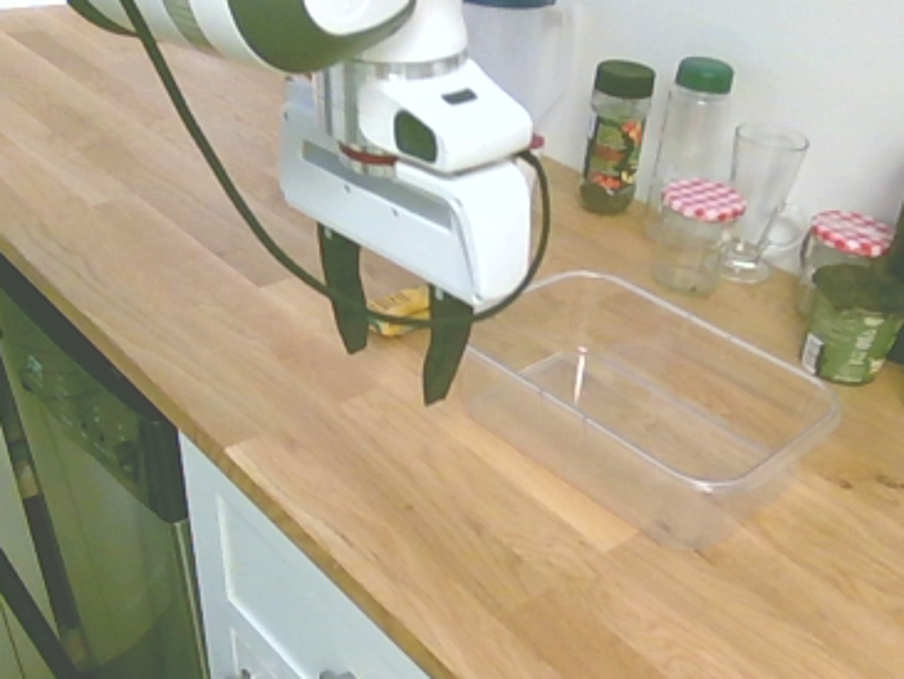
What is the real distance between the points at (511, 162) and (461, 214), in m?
0.044
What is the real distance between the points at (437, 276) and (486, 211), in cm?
6.3
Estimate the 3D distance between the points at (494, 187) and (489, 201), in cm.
0.9
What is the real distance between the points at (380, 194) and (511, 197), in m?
0.091
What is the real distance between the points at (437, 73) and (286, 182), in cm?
16.6
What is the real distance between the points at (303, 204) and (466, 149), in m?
0.178
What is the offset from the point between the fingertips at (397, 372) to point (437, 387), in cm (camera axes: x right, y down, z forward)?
3.0, 1.3, -4.1
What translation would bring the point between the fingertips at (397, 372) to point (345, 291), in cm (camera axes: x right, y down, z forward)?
-3.4, -5.4, -1.5
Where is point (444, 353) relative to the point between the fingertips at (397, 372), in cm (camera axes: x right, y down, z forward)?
3.6, -0.8, -6.0
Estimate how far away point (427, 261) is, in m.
0.570
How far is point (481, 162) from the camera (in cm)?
51.1
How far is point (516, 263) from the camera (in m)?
0.551
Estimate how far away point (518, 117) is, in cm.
52.6
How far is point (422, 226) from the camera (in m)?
0.561
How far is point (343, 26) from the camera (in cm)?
43.3
